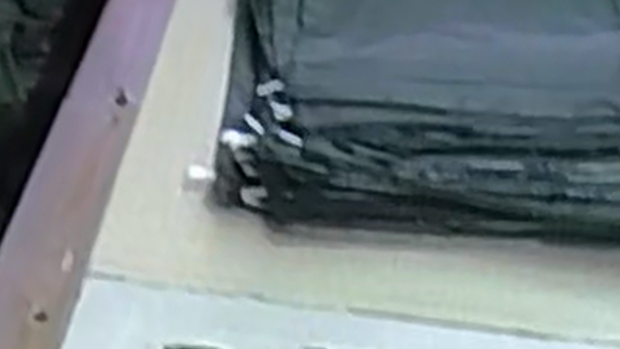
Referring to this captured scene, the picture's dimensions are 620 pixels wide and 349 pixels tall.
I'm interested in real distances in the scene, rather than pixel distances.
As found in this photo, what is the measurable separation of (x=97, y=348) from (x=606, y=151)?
0.33 metres

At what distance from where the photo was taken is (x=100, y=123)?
0.78 metres

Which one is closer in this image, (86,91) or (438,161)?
(438,161)

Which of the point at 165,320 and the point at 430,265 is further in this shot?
the point at 430,265

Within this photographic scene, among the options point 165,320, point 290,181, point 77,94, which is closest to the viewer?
point 165,320

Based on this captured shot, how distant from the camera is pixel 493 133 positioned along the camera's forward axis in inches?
28.89

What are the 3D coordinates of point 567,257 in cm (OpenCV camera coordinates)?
(15.3, 4.9, 72.1)

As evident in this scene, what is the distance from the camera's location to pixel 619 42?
0.91 m

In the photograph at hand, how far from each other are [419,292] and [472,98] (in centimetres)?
14.8

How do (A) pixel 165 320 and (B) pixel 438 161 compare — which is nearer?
(A) pixel 165 320

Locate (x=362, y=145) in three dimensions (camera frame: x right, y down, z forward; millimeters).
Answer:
(30, -17, 707)

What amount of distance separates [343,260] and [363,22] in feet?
0.76

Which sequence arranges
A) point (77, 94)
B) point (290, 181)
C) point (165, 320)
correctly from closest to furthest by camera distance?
point (165, 320), point (290, 181), point (77, 94)

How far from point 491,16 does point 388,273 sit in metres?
0.29

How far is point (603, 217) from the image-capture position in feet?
2.36

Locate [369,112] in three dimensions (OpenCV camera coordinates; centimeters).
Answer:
(3.6, -3.6, 73.1)

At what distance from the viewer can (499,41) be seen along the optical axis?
89.2 cm

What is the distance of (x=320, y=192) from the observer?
2.319 feet

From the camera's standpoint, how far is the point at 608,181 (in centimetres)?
73.0

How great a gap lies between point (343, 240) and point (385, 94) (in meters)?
0.10

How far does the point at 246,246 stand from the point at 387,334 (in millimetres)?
104

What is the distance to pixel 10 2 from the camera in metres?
1.50

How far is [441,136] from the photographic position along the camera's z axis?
0.72 m
